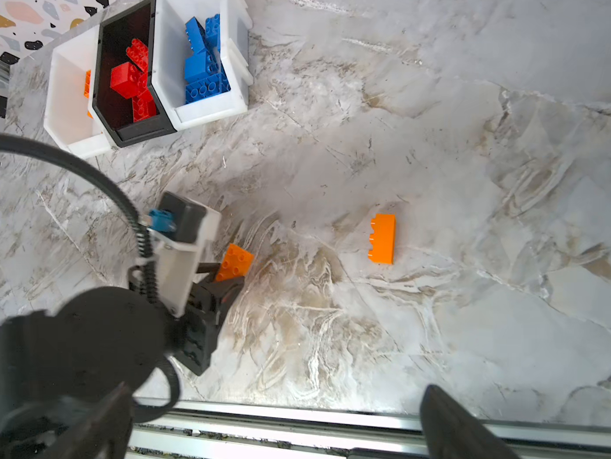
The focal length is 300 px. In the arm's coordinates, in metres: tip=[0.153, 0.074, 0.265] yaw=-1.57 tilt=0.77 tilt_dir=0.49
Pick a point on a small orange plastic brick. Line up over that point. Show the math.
Small orange plastic brick: at (383, 224)
Where the gripper would land: (370, 326)
Error right in the image ≈ 0.022 m
Error up in the image ≈ 0.097 m
Image right, in the arm's axes = (cos(yaw), sin(yaw)) = (cos(-1.57), sin(-1.57)) = (0.001, -1.000)
Image up, in the arm's axes = (-sin(yaw), cos(yaw)) = (1.000, 0.001)
Move = error right × image right + error up × image up = 0.022 × (0.001, -1.000) + 0.097 × (1.000, 0.001) = (0.097, -0.022) m
Goal = tip + move = (0.153, 0.074) + (0.097, -0.022) = (0.250, 0.052) m
Length of the move = √(0.097² + (-0.022)²) = 0.099 m
Lined up before moving (within 0.02 m)? 0.099 ≥ 0.02, so no
